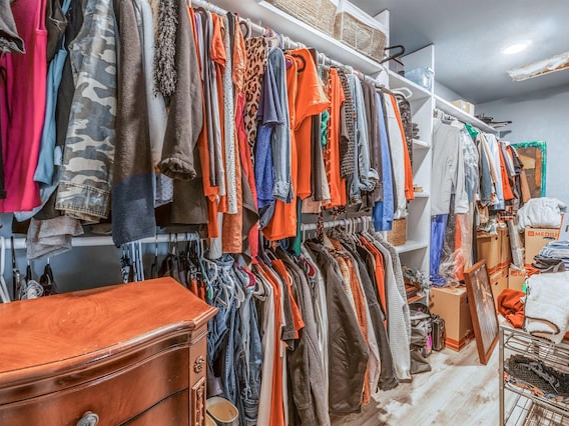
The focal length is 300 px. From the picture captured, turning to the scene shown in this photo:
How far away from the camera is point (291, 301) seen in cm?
122

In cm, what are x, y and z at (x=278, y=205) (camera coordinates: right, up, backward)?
(-2, 3, -122)

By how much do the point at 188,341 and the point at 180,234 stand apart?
0.59 m

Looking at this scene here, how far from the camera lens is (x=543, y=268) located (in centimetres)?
140

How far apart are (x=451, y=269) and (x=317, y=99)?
204cm

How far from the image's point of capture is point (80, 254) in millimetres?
1158

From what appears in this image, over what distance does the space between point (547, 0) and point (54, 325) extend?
9.81ft

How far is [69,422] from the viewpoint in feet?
1.74

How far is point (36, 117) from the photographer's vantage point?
0.78 m

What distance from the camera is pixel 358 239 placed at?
174cm

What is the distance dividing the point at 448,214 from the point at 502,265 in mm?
1311

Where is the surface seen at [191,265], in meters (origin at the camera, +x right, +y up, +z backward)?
(-0.36, -0.20, -1.17)

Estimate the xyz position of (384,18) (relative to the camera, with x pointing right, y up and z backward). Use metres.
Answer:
(0.65, 1.27, -1.94)

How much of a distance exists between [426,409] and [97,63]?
2101 mm

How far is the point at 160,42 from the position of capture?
836mm

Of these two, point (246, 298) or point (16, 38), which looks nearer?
point (16, 38)

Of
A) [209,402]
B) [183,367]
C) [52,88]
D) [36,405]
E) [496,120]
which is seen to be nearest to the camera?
[36,405]

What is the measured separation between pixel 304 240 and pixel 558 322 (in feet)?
3.65

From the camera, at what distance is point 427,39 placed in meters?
2.39

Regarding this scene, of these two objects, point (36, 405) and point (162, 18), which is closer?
point (36, 405)

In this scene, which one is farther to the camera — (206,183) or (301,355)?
(301,355)

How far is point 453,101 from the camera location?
3.31 m

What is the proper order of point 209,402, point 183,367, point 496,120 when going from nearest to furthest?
point 183,367
point 209,402
point 496,120
